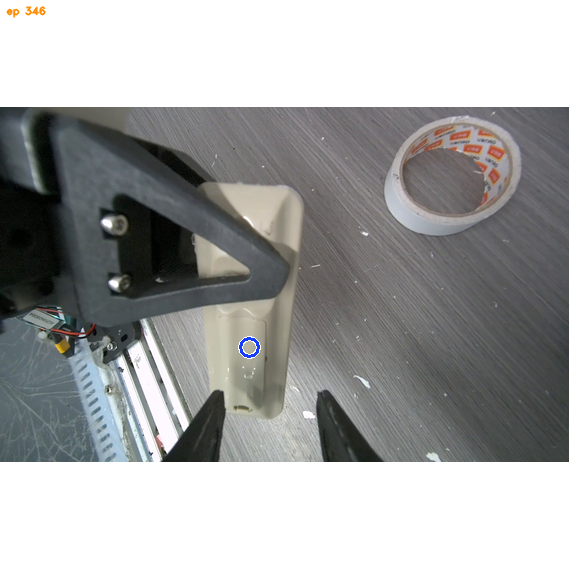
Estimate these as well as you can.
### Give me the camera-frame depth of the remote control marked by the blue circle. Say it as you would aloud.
Ten centimetres.

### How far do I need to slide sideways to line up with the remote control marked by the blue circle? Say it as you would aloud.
One centimetre left.

